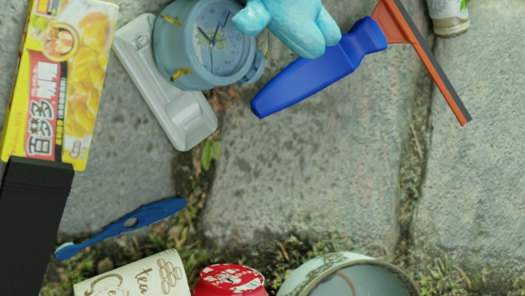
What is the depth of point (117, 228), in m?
0.738
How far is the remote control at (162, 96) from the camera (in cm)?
74.1
